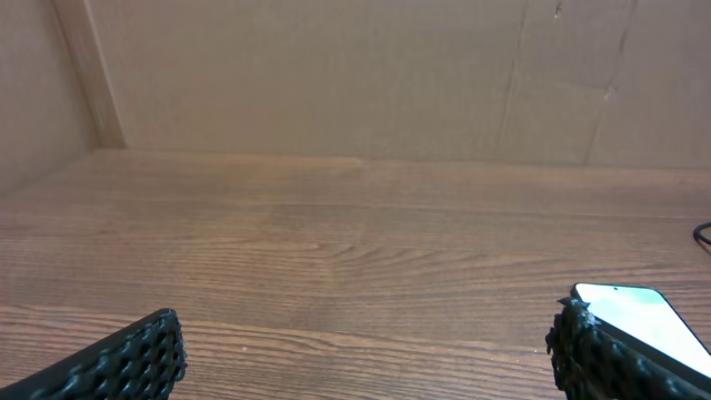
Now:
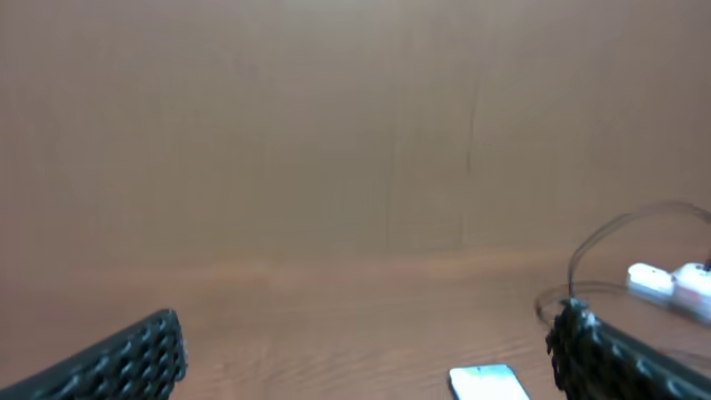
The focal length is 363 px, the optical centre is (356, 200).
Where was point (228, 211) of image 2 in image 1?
[326, 101]
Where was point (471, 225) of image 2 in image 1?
[607, 138]
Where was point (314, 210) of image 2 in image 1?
[419, 106]
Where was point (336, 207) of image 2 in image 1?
[443, 104]
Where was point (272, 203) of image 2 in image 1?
[373, 95]
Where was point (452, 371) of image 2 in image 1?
[579, 285]
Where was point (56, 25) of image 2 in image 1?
out of view
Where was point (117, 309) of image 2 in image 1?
[220, 187]
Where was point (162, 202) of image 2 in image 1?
[262, 88]
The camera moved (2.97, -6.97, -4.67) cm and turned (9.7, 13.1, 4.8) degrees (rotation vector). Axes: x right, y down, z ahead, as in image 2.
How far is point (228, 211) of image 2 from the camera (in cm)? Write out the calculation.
Same point in image 1: (326, 101)
Lens distortion: small
Without the rotation = (326, 101) rotated by (-9.7, -13.1, -4.8) degrees = (236, 168)
Parallax in y = 168 - 211 = -43 px
Pixels from centre = 168 - 200 = -32 px
Depth = (focal length * move down - pixels from centre * move ahead) / parallax = (363 * (-6.97) - (-32) * (-4.67)) / (-43) = (-2530.11 - 149.44) / (-43) = -2679.55 / (-43) = 62.3 cm
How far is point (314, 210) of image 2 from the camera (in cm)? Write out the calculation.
Same point in image 1: (419, 106)
Lens distortion: small
Without the rotation = (419, 106) rotated by (-9.7, -13.1, -4.8) degrees = (329, 169)
Parallax in y = 169 - 210 = -41 px
Pixels from centre = 169 - 200 = -31 px
Depth = (focal length * move down - pixels from centre * move ahead) / parallax = (363 * (-6.97) - (-31) * (-4.67)) / (-41) = (-2530.11 - 144.77) / (-41) = -2674.88 / (-41) = 65.2 cm
